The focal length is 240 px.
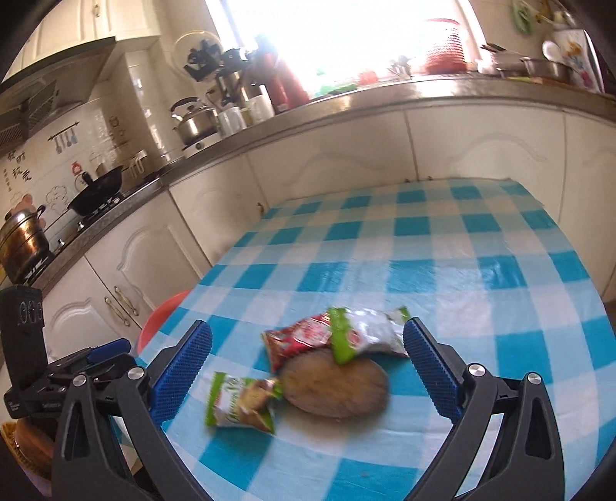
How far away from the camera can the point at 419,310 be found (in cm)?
21.0

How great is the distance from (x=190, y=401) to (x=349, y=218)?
1.205 ft

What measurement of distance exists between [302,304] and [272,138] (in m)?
0.429

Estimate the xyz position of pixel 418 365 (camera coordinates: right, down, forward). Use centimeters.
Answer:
(4.8, 4.8, 8.9)

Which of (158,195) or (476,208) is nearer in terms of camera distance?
(476,208)

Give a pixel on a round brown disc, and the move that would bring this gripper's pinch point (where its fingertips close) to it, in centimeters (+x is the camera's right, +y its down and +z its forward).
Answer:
[335,389], offset (1.8, 6.3, 2.7)

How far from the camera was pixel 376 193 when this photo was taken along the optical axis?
0.472 m

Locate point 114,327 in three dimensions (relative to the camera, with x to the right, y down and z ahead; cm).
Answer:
(-64.4, 23.7, 55.6)

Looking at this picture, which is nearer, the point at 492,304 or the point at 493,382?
the point at 493,382

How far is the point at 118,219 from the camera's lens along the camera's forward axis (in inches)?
22.99

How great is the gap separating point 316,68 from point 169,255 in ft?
3.228

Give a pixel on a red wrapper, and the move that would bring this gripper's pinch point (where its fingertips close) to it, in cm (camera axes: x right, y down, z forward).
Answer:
(297, 339), offset (-1.3, 3.9, 7.6)

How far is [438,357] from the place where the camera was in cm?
7.5

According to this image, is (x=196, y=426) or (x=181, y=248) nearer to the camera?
(x=196, y=426)

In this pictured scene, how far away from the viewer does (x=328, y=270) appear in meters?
0.308

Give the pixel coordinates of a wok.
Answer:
(96, 193)

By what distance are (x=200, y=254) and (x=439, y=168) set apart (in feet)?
2.943

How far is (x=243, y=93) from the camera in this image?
78.4cm

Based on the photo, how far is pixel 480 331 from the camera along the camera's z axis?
162 millimetres

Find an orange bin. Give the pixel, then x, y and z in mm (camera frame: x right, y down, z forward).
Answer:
(158, 316), at (-390, 158, 508)

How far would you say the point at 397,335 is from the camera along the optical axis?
185 mm
